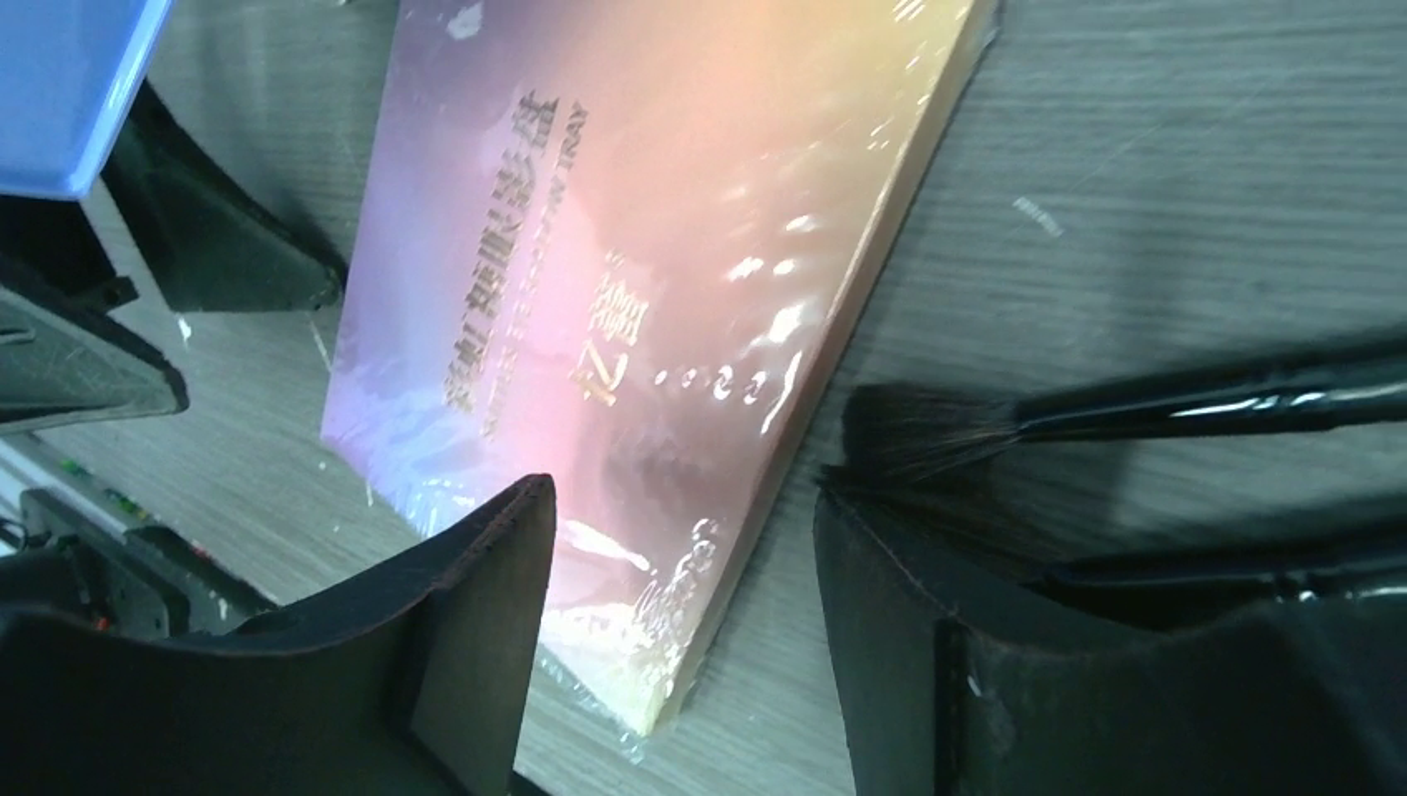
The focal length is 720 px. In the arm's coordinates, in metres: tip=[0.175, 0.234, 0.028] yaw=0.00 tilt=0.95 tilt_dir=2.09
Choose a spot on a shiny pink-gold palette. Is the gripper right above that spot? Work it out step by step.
Shiny pink-gold palette: pixel (652, 158)
Spot straight below the gripper: (691, 490)
Error right in the image ~ -0.007 m
Error up in the image ~ 0.069 m
Image right, in the arm's axes = (cos(yaw), sin(yaw)) = (cos(0.00), sin(0.00)) = (1.000, 0.000)
Image up, in the arm's axes = (-sin(yaw), cos(yaw)) = (0.000, 1.000)
Move = error right * image right + error up * image up = -0.007 * (1.000, 0.000) + 0.069 * (0.000, 1.000) = (-0.007, 0.069) m
New position = tip + move = (0.175, 0.234) + (-0.007, 0.069) = (0.168, 0.303) m
Length of the move = sqrt((-0.007)**2 + 0.069**2) = 0.069 m
Lined up (within 0.02 m)? 0.069 >= 0.02, so no
